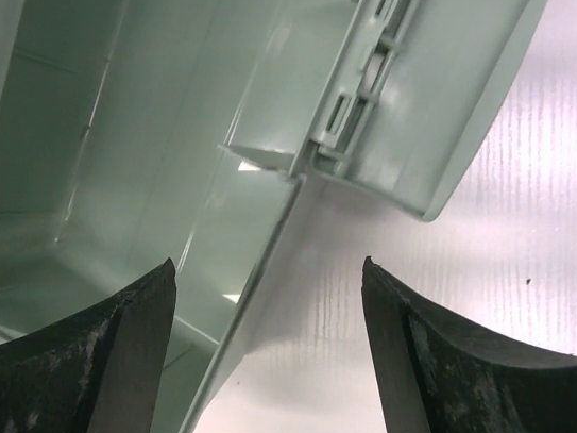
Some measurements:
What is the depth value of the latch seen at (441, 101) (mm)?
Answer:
That's 152 millimeters.
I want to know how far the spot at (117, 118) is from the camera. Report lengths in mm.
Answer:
Close to 308 millimeters.
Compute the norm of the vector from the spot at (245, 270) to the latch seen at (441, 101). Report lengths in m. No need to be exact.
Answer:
Just about 0.18 meters.
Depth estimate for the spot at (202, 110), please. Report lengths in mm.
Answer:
It's 286 millimeters away.
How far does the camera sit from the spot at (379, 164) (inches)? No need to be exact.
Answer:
Approximately 6 inches.
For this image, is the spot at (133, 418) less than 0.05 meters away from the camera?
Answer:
Nope.
